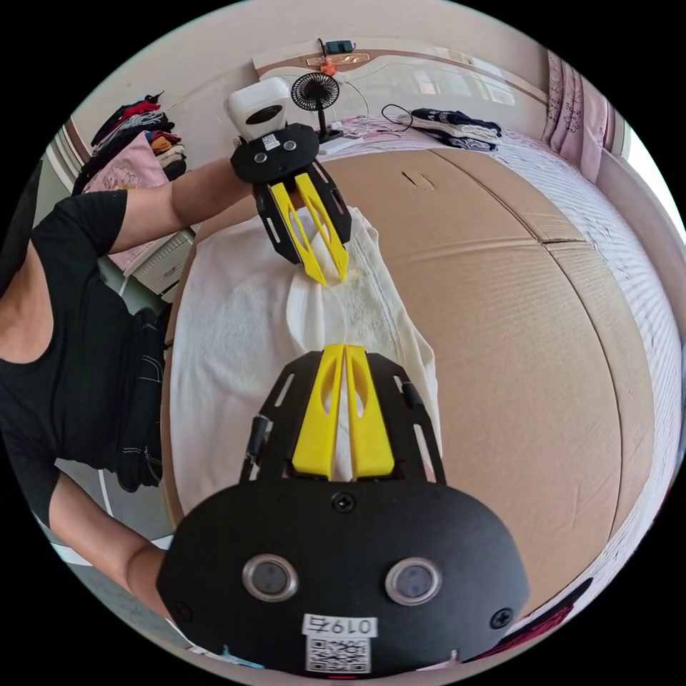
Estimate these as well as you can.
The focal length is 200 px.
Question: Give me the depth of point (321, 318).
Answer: Approximately 32.3 centimeters

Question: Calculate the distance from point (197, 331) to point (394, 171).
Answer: Approximately 75.3 centimeters

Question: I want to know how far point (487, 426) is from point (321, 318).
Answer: Approximately 30.5 centimeters

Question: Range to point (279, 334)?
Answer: Approximately 32.7 centimeters

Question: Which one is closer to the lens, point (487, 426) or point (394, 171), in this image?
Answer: Point (487, 426)

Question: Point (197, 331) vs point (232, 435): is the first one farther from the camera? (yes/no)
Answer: Yes

